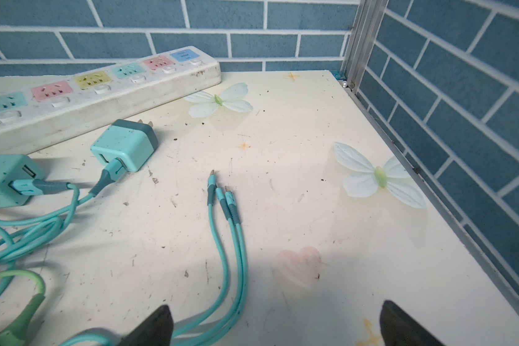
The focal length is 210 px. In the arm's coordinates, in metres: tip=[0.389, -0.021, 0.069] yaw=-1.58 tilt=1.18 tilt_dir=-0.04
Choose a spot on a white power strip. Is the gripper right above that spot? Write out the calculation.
White power strip: pixel (30, 119)
Spot straight below the gripper: (266, 336)
Gap right in the image ≈ -0.242 m
Gap up in the image ≈ 0.173 m
Image right, in the arm's axes = (cos(yaw), sin(yaw)) = (cos(-1.58), sin(-1.58)) = (-0.009, -1.000)
Image up, in the arm's axes = (-sin(yaw), cos(yaw)) = (1.000, -0.009)
Move = gap right * image right + gap up * image up = -0.242 * (-0.009, -1.000) + 0.173 * (1.000, -0.009) = (0.175, 0.240) m
Target = tip + move = (0.389, -0.021) + (0.175, 0.240) = (0.564, 0.219) m
Distance to move = sqrt(0.175^2 + 0.240^2) = 0.297 m
Lined up (within 0.02 m)? 0.297 >= 0.02, so no
